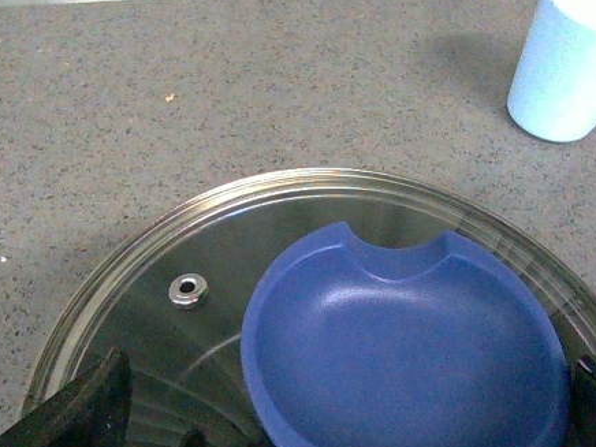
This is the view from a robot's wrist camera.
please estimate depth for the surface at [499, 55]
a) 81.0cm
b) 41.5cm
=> b
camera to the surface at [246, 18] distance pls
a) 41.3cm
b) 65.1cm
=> a
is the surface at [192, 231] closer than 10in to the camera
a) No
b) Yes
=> b
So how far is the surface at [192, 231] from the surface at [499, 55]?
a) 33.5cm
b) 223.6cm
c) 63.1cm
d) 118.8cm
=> a
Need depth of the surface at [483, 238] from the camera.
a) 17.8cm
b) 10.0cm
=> a
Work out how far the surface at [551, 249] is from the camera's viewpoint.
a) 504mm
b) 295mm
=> b
